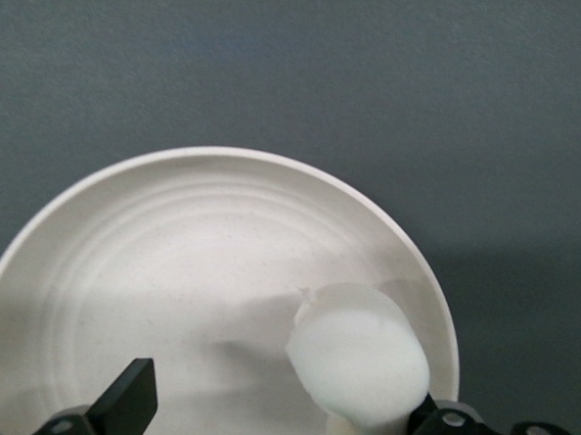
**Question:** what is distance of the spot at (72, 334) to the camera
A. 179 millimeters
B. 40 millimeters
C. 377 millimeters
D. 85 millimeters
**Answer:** A

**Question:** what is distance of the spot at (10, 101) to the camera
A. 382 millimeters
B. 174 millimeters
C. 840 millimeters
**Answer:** B

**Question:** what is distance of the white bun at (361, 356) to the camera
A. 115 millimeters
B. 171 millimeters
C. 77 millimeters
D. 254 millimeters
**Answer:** A

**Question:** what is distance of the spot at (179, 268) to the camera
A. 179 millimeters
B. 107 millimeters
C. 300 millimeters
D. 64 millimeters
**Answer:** A

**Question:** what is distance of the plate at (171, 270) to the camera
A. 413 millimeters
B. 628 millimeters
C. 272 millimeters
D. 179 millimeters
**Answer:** D

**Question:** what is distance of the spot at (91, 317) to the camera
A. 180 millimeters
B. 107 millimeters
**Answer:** A

